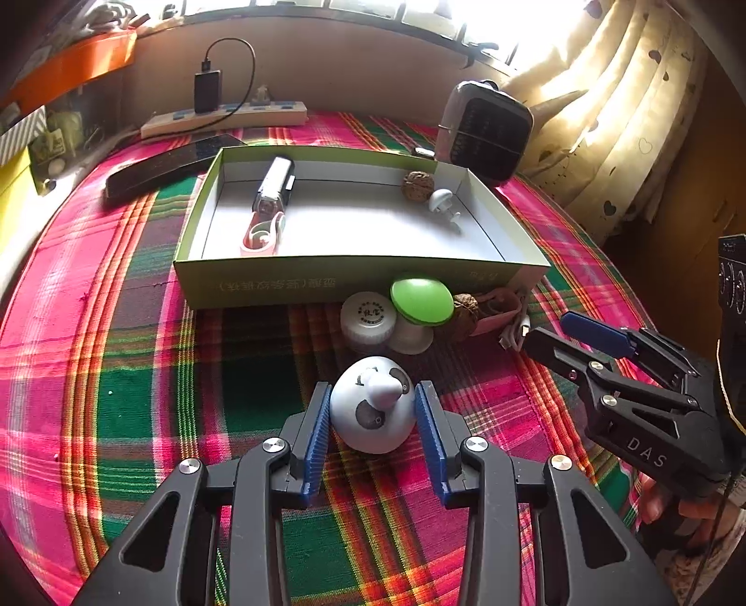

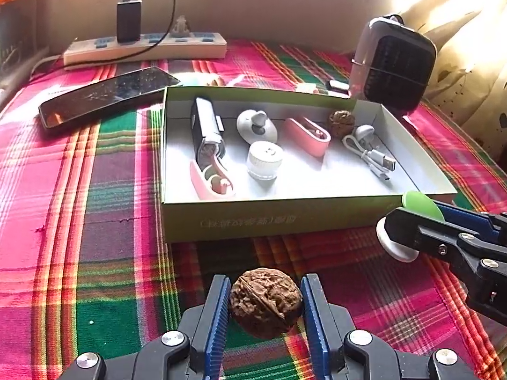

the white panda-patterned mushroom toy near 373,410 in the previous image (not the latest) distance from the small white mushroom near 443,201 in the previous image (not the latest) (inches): 7.7
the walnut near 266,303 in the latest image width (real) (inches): 1.1
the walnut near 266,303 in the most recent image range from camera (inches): 4.0
